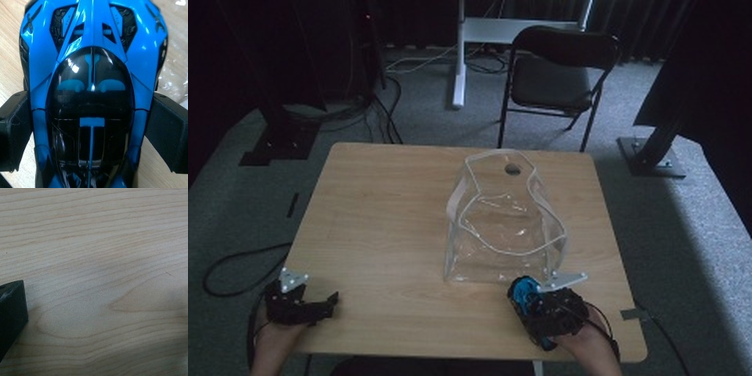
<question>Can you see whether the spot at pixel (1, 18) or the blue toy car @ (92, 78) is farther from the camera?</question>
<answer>the spot at pixel (1, 18)</answer>
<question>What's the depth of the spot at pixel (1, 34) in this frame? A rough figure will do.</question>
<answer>17 cm</answer>
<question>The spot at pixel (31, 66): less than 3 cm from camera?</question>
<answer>no</answer>
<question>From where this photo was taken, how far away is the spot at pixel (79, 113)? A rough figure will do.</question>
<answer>7 cm</answer>
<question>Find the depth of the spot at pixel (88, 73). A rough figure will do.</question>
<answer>7 cm</answer>
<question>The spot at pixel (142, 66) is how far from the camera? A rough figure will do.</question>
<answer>8 cm</answer>
